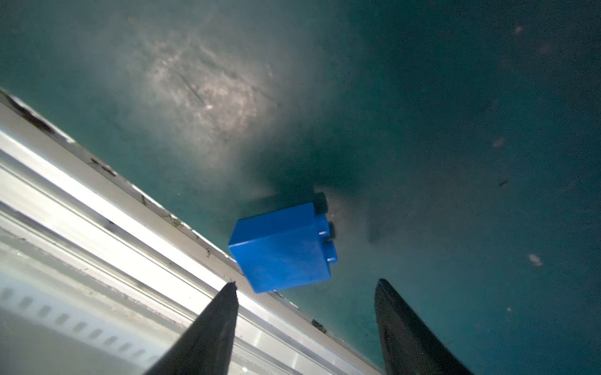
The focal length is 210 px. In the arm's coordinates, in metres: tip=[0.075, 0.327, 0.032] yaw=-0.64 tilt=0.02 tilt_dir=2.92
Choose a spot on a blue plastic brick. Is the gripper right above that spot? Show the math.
Blue plastic brick: at (282, 252)
Where the gripper would land: (298, 283)
Gap right in the image ≈ -0.007 m
Gap up in the image ≈ 0.019 m
Image right, in the arm's axes = (cos(yaw), sin(yaw)) = (cos(-0.64), sin(-0.64)) = (0.802, -0.597)
Image up, in the arm's axes = (-sin(yaw), cos(yaw)) = (0.597, 0.802)
Move = gap right × image right + gap up × image up = -0.007 × (0.802, -0.597) + 0.019 × (0.597, 0.802) = (0.006, 0.019) m
Target = tip + move = (0.075, 0.327) + (0.006, 0.019) = (0.081, 0.346) m
Length of the move = √(0.006² + 0.019²) = 0.01992 m
Lined up (within 0.02 m)? 0.01992 < 0.02, so yes
